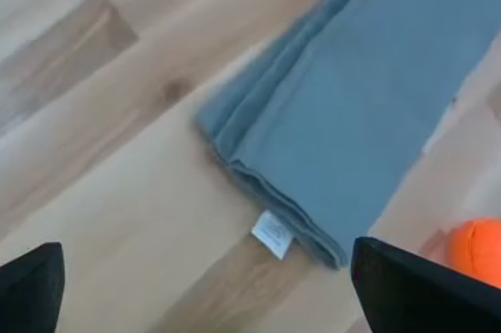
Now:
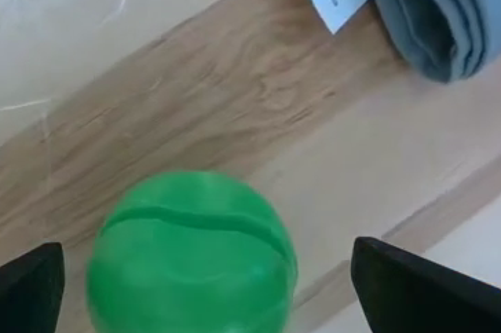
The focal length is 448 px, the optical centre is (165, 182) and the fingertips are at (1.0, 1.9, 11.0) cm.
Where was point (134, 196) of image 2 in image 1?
out of view
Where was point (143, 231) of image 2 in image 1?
out of view
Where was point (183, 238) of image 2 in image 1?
out of view
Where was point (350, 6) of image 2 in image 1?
[285, 243]
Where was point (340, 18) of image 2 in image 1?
[283, 249]
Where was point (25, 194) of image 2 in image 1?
out of view
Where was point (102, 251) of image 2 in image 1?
out of view
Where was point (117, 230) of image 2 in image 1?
out of view
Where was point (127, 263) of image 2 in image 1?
out of view
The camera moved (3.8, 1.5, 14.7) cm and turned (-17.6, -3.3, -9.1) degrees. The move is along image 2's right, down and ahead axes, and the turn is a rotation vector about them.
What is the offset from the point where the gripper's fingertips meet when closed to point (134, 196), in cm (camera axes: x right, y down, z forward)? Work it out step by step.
In image 1: out of view, so can't triangulate
Estimated depth ≈ 10.1 cm
Right of the camera = (x - centre x) · depth / focal length = (134 - 165) · 10.1 / 448 = -0.7 cm
Down from the camera = (y - centre y) · depth / focal length = (196 - 182) · 10.1 / 448 = 0.3 cm
From the fingertips = (right, down, depth) - fingertips = (-0.7, 0.3, 10.1) - (1.0, 1.9, 11.0) = (-1.7, -1.6, -0.9) cm
Between the fingers? maybe
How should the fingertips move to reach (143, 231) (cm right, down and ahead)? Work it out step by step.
In image 1: out of view, so can't triangulate
Estimated depth ≈ 9.3 cm
Right of the camera = (x - centre x) · depth / focal length = (143 - 165) · 9.3 / 448 = -0.5 cm
Down from the camera = (y - centre y) · depth / focal length = (231 - 182) · 9.3 / 448 = 1.0 cm
From the fingertips = (right, down, depth) - fingertips = (-0.5, 1.0, 9.3) - (1.0, 1.9, 11.0) = (-1.5, -0.9, -1.7) cm
Between the fingers? maybe
